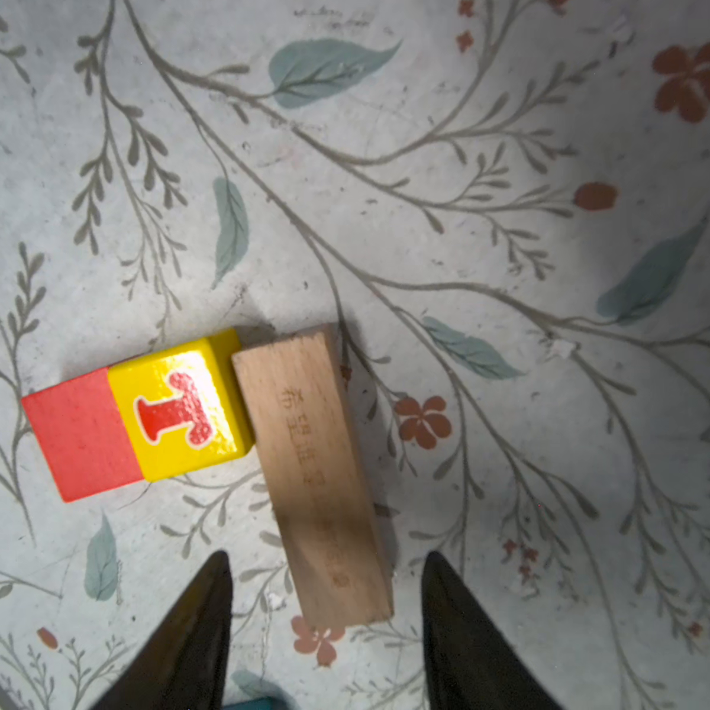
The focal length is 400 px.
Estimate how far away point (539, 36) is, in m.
0.092
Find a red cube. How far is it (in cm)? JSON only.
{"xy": [80, 431], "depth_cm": 10.7}
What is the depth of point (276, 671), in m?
0.131
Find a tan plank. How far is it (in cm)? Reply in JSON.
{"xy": [313, 474], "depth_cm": 10.3}
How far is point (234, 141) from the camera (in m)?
0.105
